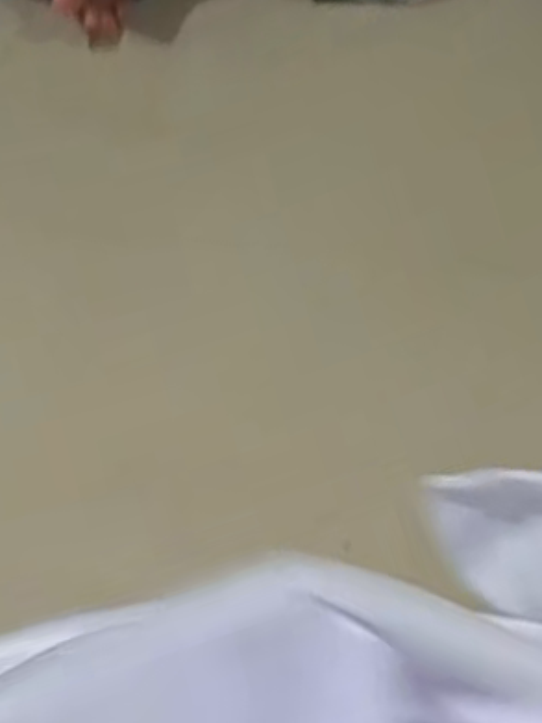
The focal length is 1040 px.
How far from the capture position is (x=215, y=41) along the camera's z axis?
3.160ft

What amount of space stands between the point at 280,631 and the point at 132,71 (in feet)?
2.591

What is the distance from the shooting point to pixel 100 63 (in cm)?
93.6

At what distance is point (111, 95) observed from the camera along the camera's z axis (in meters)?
0.947

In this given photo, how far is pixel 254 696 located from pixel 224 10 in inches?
32.49

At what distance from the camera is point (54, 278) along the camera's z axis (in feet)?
3.185

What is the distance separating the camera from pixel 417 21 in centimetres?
99.0

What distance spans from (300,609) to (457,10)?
0.872 m

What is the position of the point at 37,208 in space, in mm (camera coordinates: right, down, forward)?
(-209, -139, 958)

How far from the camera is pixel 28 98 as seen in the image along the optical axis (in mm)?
923

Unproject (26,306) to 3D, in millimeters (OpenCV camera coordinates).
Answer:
(-219, -50, 957)

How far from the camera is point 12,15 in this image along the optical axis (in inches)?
37.32

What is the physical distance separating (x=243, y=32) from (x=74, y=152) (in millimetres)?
192

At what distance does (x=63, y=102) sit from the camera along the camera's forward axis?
0.934 meters

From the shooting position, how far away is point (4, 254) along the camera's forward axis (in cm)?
94.8

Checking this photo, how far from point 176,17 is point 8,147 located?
0.189 metres

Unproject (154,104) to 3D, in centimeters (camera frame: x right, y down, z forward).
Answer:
(-10.5, -23.5, 96.0)
